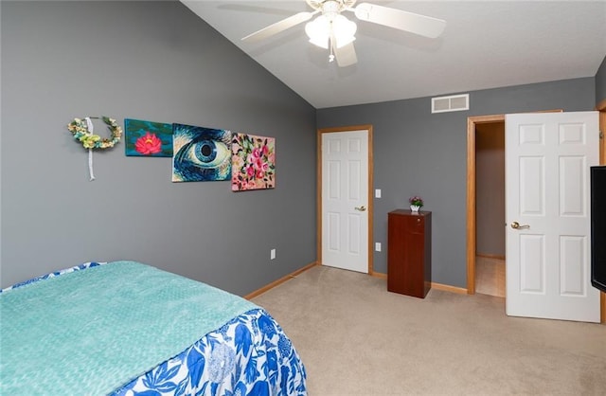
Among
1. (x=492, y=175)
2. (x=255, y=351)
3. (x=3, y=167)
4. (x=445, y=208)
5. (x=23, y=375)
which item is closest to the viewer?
(x=23, y=375)

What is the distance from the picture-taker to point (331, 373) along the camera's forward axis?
2.08 meters

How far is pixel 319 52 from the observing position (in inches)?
117

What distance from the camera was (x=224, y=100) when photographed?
3.00 metres

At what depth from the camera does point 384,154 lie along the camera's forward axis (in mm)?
4012

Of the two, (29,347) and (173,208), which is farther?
(173,208)

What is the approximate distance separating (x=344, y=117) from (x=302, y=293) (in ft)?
8.09

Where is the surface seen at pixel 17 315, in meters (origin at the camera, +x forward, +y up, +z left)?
(1.32, -0.51, 1.26)

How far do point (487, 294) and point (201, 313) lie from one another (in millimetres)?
3431

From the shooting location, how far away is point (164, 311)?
1.36 m

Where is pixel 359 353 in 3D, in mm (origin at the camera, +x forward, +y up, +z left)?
(2312, -1203, -435)

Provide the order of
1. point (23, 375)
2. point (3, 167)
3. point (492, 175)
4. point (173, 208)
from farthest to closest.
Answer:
1. point (492, 175)
2. point (173, 208)
3. point (3, 167)
4. point (23, 375)

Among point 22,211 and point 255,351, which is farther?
point 22,211

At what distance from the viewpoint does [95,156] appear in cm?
206

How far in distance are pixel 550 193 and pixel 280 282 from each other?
302 centimetres

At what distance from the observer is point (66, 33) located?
6.24 feet

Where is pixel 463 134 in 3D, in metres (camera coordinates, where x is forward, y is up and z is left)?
(3.46, 0.74, -1.86)

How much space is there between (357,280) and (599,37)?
3258mm

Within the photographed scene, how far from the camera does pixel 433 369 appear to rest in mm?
2119

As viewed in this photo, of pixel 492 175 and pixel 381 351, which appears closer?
pixel 381 351

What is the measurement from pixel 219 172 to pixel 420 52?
223cm

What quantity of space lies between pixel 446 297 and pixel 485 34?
8.67 ft

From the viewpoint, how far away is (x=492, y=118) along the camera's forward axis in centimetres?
329
